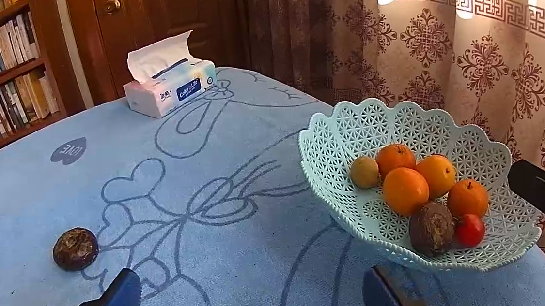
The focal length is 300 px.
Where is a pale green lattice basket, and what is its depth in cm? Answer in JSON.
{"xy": [351, 120], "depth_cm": 28.3}
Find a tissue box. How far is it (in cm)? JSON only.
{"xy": [172, 91], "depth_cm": 41.6}
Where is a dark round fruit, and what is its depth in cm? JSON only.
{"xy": [431, 229], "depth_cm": 18.4}
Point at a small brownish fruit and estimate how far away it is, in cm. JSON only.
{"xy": [365, 172], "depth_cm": 24.8}
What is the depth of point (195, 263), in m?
0.217
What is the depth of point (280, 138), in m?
0.337
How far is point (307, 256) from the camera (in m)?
0.212
